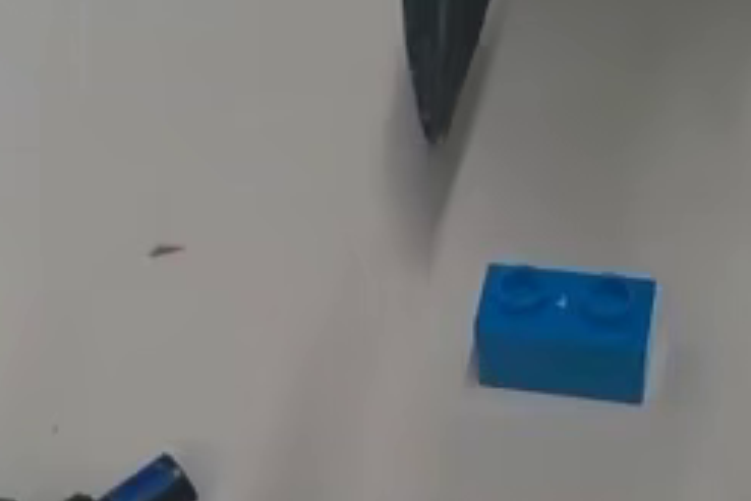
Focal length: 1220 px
Query: depth of the small blue toy brick seen at column 563, row 331
Reply in plain English.
Result: Along the camera's viewing axis, the small blue toy brick seen at column 563, row 331 is 0.22 meters out.
Query: What width must the gripper clear to close on the small blue toy brick seen at column 563, row 331? Reply in plain English.
Result: The breadth of the small blue toy brick seen at column 563, row 331 is about 0.03 meters.
